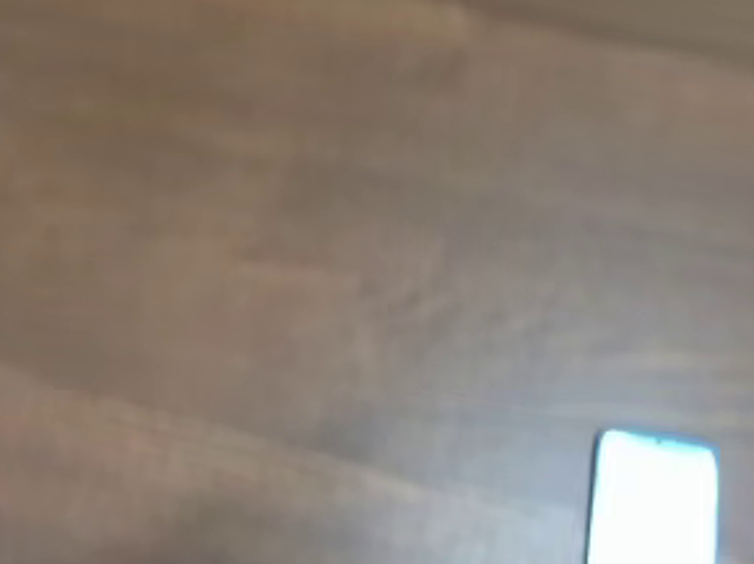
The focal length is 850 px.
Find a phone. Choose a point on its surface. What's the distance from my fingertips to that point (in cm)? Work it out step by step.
Where the fingertips would meet: pixel (381, 494), depth ≈ 9.5 cm
Phone: pixel (651, 560), depth ≈ 51.0 cm
Ahead = object depth − fingertip depth = 51.0 − 9.5 = 41.5 cm
Right of the fingertips ≈ 15.9 cm
Down from the fingertips ≈ 18.8 cm
Total distance = √(ahead² + right² + down²) = √(41.5² + 15.9² + 18.8²) = 48.3 cm
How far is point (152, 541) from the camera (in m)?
0.509
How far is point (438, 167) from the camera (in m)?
0.632
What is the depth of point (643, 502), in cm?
52.5
